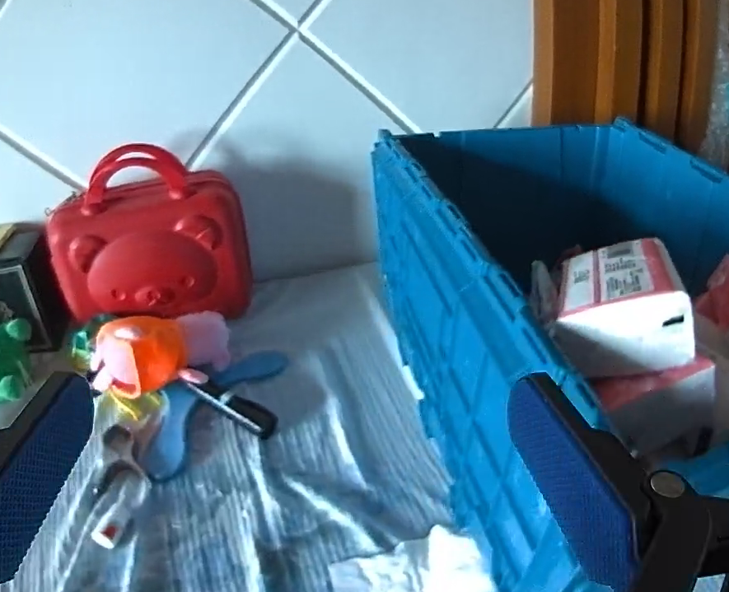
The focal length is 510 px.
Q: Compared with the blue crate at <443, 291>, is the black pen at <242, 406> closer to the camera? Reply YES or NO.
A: NO
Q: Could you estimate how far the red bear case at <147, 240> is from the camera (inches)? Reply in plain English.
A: The estimated depth of the red bear case at <147, 240> from the camera is 25.5 inches.
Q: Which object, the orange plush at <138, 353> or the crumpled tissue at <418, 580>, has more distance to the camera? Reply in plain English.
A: When the orange plush at <138, 353> and the crumpled tissue at <418, 580> are compared by camera distance, the farther is the orange plush.
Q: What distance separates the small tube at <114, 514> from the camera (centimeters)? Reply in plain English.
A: The small tube at <114, 514> lies at roughly 46.9 centimeters from the camera.
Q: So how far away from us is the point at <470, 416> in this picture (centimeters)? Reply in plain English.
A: From the viewpoint of this photo, the point at <470, 416> is 35.5 centimeters away.
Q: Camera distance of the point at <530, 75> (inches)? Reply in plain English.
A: In this image, the depth of the point at <530, 75> is roughly 35.1 inches.
